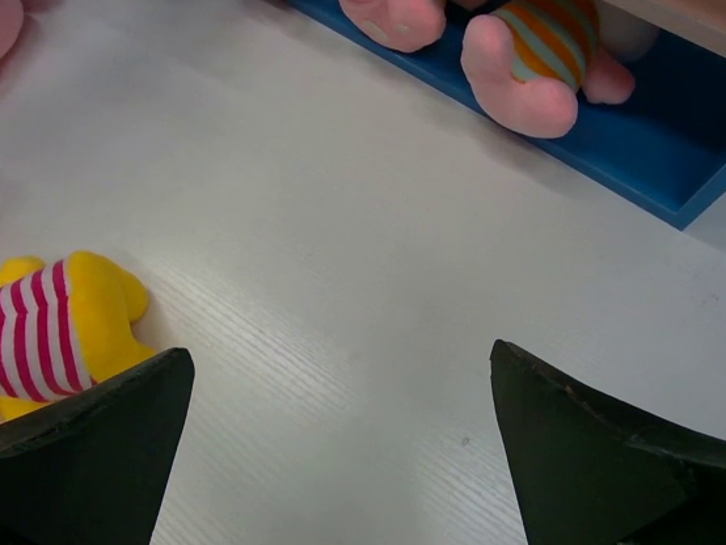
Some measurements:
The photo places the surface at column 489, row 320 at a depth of 35.0 cm.
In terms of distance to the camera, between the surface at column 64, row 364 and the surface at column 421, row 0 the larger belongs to the surface at column 421, row 0.
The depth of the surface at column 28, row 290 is 28.7 cm.
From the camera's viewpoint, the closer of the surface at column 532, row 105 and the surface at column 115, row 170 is the surface at column 532, row 105.
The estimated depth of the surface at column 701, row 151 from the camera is 37.7 cm.
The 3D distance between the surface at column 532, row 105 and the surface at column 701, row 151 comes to 14.1 cm.
